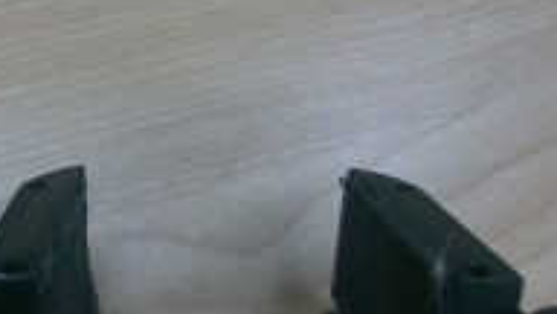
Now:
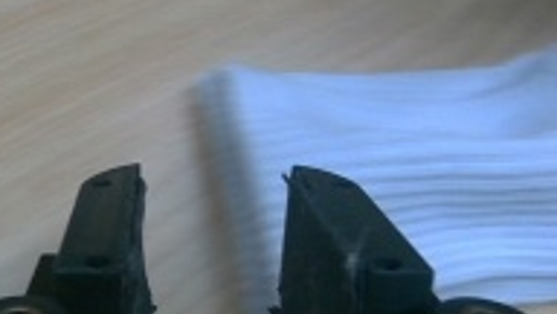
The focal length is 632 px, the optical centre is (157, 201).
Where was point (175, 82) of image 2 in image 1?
out of view
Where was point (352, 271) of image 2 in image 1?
on the gripper
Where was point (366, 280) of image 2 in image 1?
on the gripper
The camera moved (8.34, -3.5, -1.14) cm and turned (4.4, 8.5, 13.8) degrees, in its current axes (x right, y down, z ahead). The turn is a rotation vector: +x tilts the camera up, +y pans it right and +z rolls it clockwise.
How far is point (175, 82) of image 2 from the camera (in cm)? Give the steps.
Same point in image 1: out of view, so can't triangulate
Depth by eye ≈ 18.0 cm
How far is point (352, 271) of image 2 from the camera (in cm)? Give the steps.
Same point in image 1: it moves with the camera, so can't triangulate
Depth by eye ≈ 7.7 cm
